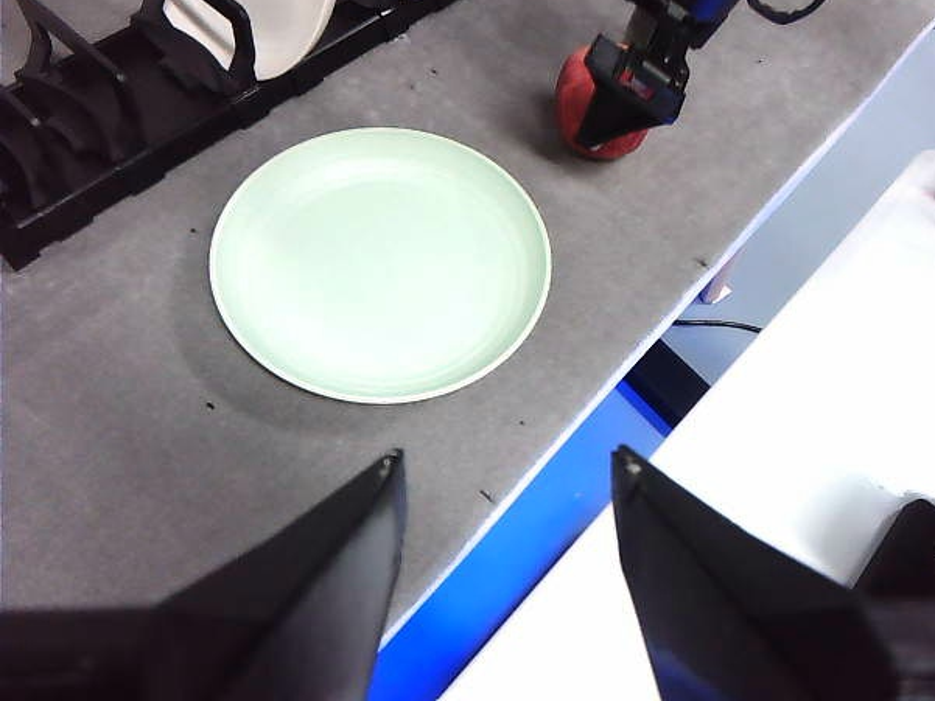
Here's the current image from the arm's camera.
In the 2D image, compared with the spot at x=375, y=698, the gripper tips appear higher.
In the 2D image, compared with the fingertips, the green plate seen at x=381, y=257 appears higher.
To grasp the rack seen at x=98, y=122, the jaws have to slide left.
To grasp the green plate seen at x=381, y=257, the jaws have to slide left.
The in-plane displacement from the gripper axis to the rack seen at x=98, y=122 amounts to 25.5 centimeters to the left and 3.8 centimeters up.
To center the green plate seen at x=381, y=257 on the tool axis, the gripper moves 8.0 centimeters to the left and 4.1 centimeters down.
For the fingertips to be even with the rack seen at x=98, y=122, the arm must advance 34.3 centimeters.
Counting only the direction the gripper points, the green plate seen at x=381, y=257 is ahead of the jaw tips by 31.5 centimeters.
